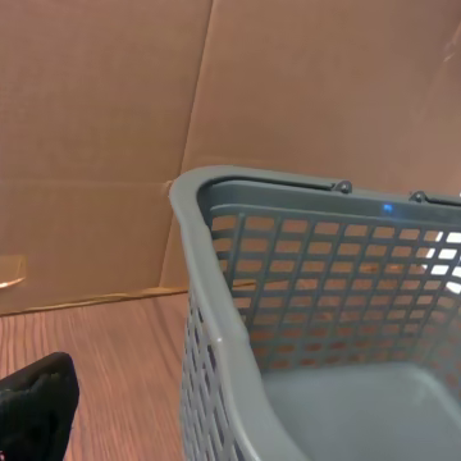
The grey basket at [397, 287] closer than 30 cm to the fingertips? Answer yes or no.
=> No
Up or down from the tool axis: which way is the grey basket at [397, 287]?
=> Down
